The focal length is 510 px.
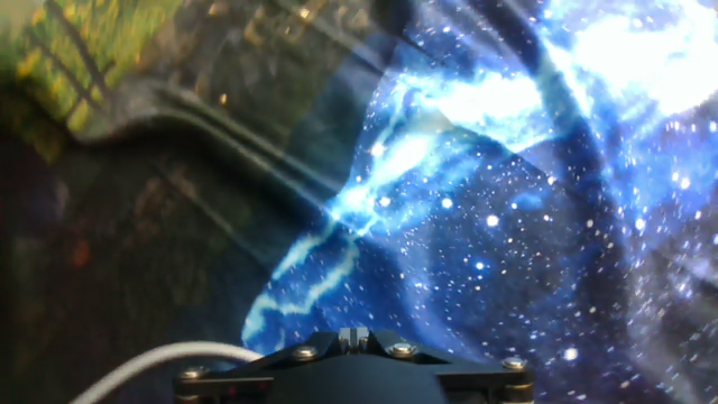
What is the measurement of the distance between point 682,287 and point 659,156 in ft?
0.338

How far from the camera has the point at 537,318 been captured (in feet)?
1.283

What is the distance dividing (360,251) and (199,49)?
9.40 inches

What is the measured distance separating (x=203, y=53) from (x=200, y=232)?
0.541ft

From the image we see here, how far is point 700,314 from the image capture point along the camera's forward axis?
0.378m

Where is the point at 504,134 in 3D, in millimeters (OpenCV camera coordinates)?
(118, -53, 422)

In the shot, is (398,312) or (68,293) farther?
(68,293)

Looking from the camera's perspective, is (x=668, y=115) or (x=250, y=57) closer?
(x=668, y=115)

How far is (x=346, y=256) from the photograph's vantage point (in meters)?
0.415

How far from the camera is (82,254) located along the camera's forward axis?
0.441 metres

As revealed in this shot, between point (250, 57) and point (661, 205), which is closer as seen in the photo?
point (661, 205)

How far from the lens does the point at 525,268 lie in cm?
39.9

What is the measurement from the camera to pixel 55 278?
439 mm

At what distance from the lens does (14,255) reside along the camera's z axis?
1.465 ft

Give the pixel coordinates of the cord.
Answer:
(145,365)

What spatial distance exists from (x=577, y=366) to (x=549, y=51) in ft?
0.836

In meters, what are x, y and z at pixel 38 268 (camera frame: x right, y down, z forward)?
(-0.281, 0.062, 0.442)

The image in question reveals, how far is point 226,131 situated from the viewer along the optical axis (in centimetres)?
44.6
